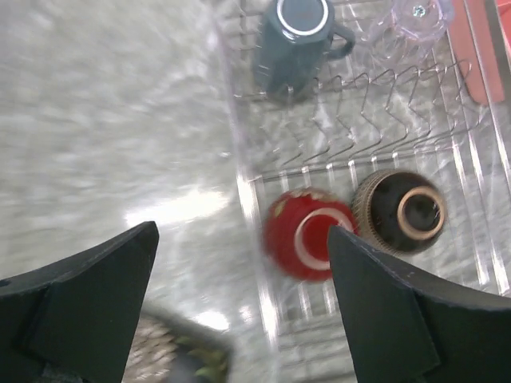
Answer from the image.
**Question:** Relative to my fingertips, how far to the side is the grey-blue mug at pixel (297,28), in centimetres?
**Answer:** 4.2 cm to the right

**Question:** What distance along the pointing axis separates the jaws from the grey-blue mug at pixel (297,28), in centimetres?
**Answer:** 21.6 cm

